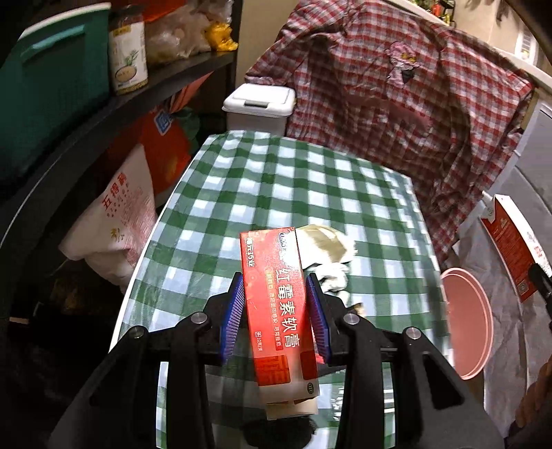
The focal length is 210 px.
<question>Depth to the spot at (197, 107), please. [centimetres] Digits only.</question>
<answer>63.9</answer>
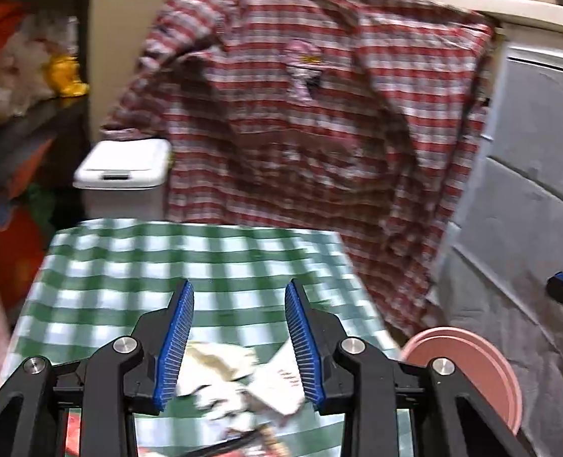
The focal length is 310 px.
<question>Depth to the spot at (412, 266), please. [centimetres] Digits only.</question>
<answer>70.4</answer>
